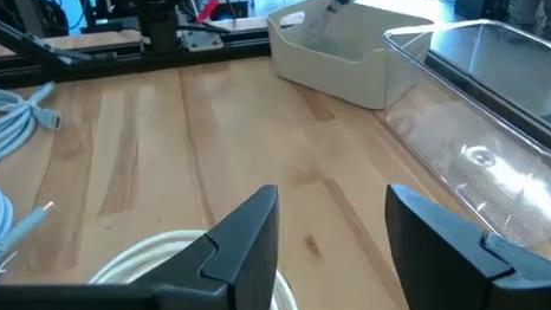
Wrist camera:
If I'm looking through this camera, how far away is point (x=69, y=55), in cm? No need to be exact. -> About 54 cm
Depth to point (x=324, y=137), please. Give it in cm. No need to be exact. -> About 42 cm
Along the viewing direction, how far away is point (x=252, y=25), in cm? No need to be exact. -> About 66 cm
What depth does the camera see point (x=373, y=204) at, in cm? No need to be exact. -> About 33 cm
